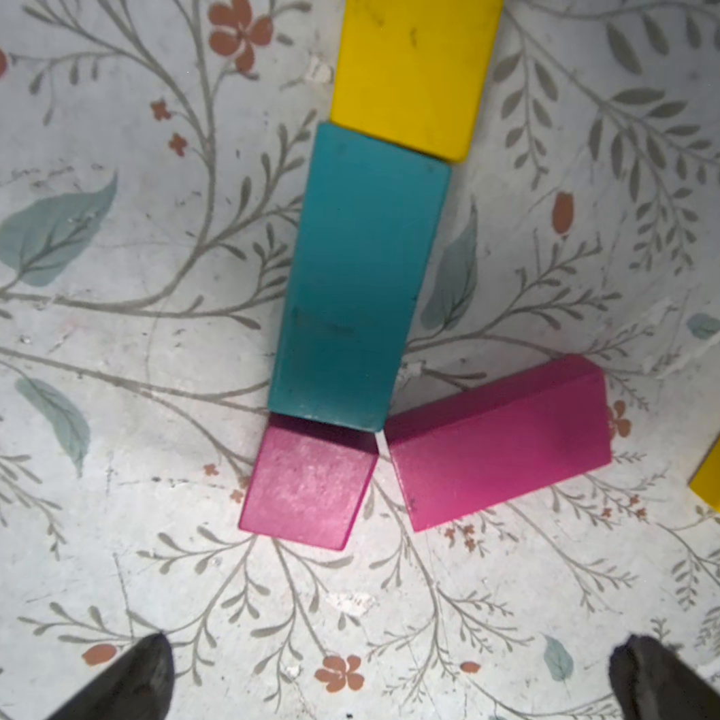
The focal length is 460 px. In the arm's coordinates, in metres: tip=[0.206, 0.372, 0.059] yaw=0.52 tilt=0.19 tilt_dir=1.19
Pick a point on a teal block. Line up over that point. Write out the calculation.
Teal block: pixel (358, 282)
Spot straight below the gripper: (385, 519)
Error right in the image: about -0.007 m
Error up in the image: about 0.068 m
Image right, in the arm's axes = (cos(yaw), sin(yaw)) = (cos(0.52), sin(0.52)) = (0.868, 0.497)
Image up, in the arm's axes = (-sin(yaw), cos(yaw)) = (-0.497, 0.868)
Move = error right * image right + error up * image up = -0.007 * (0.868, 0.497) + 0.068 * (-0.497, 0.868) = (-0.040, 0.056) m
Target = tip + move = (0.206, 0.372) + (-0.040, 0.056) = (0.166, 0.428) m
Distance to move = sqrt((-0.040)^2 + 0.056^2) = 0.069 m
Lined up already (within 0.02 m)? 0.069 >= 0.02, so no
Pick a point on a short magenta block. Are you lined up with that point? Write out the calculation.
Short magenta block: pixel (309, 487)
Spot straight below the gripper: (385, 519)
Error right in the image: about -0.020 m
Error up in the image: about 0.021 m
Image right, in the arm's axes = (cos(yaw), sin(yaw)) = (cos(0.52), sin(0.52)) = (0.868, 0.497)
Image up, in the arm's axes = (-sin(yaw), cos(yaw)) = (-0.497, 0.868)
Move = error right * image right + error up * image up = -0.020 * (0.868, 0.497) + 0.021 * (-0.497, 0.868) = (-0.028, 0.008) m
Target = tip + move = (0.206, 0.372) + (-0.028, 0.008) = (0.178, 0.380) m
Distance to move = sqrt((-0.028)^2 + 0.008^2) = 0.029 m
Lined up (within 0.02 m)? 0.029 >= 0.02, so no
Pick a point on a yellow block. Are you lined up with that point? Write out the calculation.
Yellow block: pixel (415, 70)
Spot straight below the gripper: (385, 519)
Error right in the image: about 0.006 m
Error up in the image: about 0.106 m
Image right, in the arm's axes = (cos(yaw), sin(yaw)) = (cos(0.52), sin(0.52)) = (0.868, 0.497)
Image up, in the arm's axes = (-sin(yaw), cos(yaw)) = (-0.497, 0.868)
Move = error right * image right + error up * image up = 0.006 * (0.868, 0.497) + 0.106 * (-0.497, 0.868) = (-0.047, 0.095) m
Target = tip + move = (0.206, 0.372) + (-0.047, 0.095) = (0.159, 0.467) m
Distance to move = sqrt((-0.047)^2 + 0.095^2) = 0.106 m
Lined up (within 0.02 m)? 0.106 >= 0.02, so no
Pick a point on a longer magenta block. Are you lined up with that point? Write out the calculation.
Longer magenta block: pixel (499, 441)
Spot straight below the gripper: (385, 519)
Error right in the image: about 0.030 m
Error up in the image: about 0.029 m
Image right, in the arm's axes = (cos(yaw), sin(yaw)) = (cos(0.52), sin(0.52)) = (0.868, 0.497)
Image up, in the arm's axes = (-sin(yaw), cos(yaw)) = (-0.497, 0.868)
Move = error right * image right + error up * image up = 0.030 * (0.868, 0.497) + 0.029 * (-0.497, 0.868) = (0.012, 0.040) m
Target = tip + move = (0.206, 0.372) + (0.012, 0.040) = (0.218, 0.412) m
Distance to move = sqrt(0.012^2 + 0.040^2) = 0.042 m
Lined up (within 0.02 m)? 0.042 >= 0.02, so no
